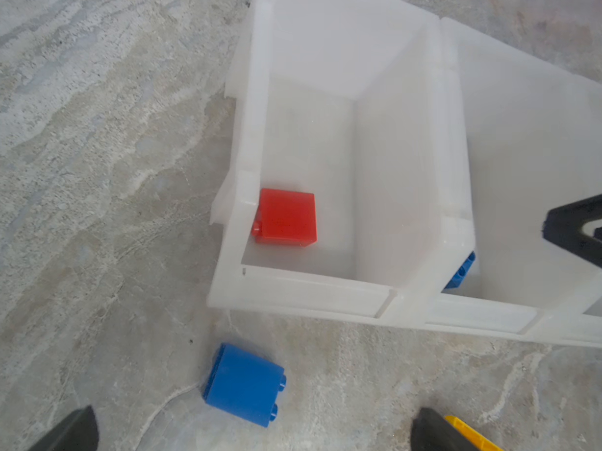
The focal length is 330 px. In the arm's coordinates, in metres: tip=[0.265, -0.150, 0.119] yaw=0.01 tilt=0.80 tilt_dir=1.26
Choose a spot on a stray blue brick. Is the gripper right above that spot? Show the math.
Stray blue brick: pixel (244, 383)
Spot straight below the gripper: (198, 376)
Error right in the image ~ 0.023 m
Error up in the image ~ -0.002 m
Image right, in the arm's axes = (cos(yaw), sin(yaw)) = (cos(0.01), sin(0.01)) = (1.000, 0.010)
Image up, in the arm's axes = (-sin(yaw), cos(yaw)) = (-0.010, 1.000)
Move = error right * image right + error up * image up = 0.023 * (1.000, 0.010) + (-0.002) * (-0.010, 1.000) = (0.023, -0.002) m
Goal = tip + move = (0.265, -0.150) + (0.023, -0.002) = (0.288, -0.152) m
Distance to move = sqrt(0.023**2 + (-0.002)**2) = 0.023 m
Lined up (within 0.02 m)? 0.023 >= 0.02, so no
